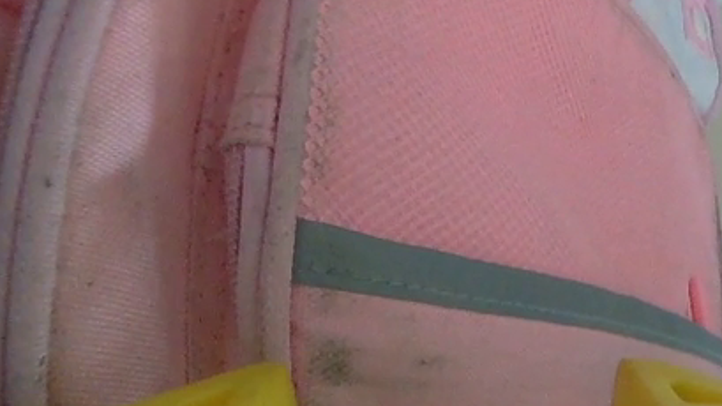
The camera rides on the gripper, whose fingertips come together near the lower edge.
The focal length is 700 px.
hand lateral shift for the pink bag near (364, 78) - Left 14 mm.
Wrist image vertical direction from the gripper's centerline for the pink bag near (364, 78) - Up.
forward distance from fingertips along the approach axis to the pink bag near (364, 78) - 37 mm.
